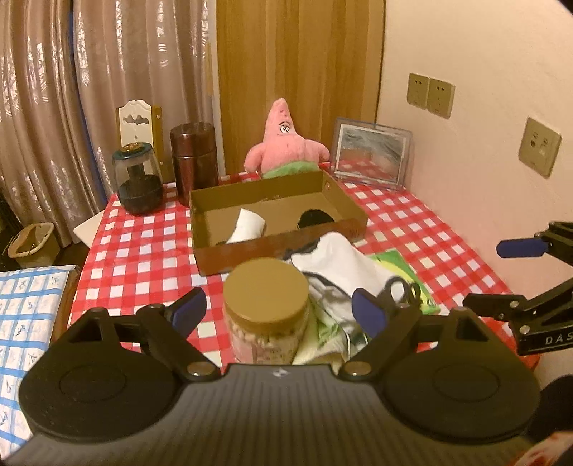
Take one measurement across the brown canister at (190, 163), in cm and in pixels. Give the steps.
Real span ~ 10.4 cm
Edges: (173, 166), (217, 161)
Span in pixels = sqrt((217 - 173)**2 + (166 - 161)**2) = 44 px
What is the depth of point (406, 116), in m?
0.657
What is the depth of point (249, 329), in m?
0.255
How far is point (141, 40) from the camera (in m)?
1.049
